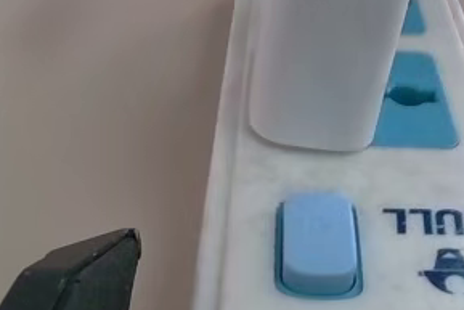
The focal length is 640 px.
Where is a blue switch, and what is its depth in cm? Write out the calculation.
Pixel: (317, 244)
Edges: (276, 244), (358, 244)
Size in the image = 358 − 276 = 82 px
Physical size ≈ 1.2 cm
Depth = focal length × physical size ÷ size in the image = 640 × 1.2 ÷ 82 = 9.4 cm
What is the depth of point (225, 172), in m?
0.11
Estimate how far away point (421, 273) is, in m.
0.10
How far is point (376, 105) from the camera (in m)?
0.11
